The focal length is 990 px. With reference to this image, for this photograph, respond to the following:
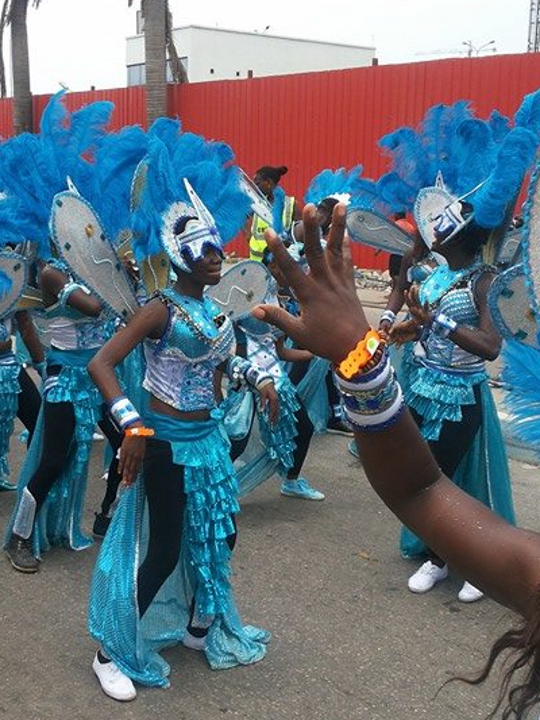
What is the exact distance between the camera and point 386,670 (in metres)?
4.01

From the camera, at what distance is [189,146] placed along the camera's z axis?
13.1ft

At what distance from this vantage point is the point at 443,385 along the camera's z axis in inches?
191

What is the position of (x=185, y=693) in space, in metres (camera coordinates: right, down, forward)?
(-0.32, 1.27, 3.74)

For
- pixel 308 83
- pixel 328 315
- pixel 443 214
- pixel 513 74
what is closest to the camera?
pixel 328 315

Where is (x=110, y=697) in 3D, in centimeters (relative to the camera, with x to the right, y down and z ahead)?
(-60, 128, 368)

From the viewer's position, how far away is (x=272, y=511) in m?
6.02

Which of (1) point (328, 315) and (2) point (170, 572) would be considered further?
(2) point (170, 572)

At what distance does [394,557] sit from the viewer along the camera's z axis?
532 centimetres

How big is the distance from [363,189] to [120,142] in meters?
2.25

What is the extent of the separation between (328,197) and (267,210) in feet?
3.32

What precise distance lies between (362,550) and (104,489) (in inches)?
75.5

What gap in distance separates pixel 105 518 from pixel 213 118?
41.6 feet

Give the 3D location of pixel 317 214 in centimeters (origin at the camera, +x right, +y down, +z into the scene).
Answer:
(7, -23, 154)

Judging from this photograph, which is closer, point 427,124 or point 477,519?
point 477,519

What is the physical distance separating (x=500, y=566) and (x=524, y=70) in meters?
12.4

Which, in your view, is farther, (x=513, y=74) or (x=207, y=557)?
(x=513, y=74)

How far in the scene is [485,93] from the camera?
1352 cm

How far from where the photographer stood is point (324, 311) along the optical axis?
1586 millimetres

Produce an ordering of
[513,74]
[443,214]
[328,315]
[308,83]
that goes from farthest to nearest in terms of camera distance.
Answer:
[308,83] > [513,74] > [443,214] > [328,315]

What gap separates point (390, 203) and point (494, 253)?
4.08 ft

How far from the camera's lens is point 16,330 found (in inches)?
229

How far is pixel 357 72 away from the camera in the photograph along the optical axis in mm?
14859
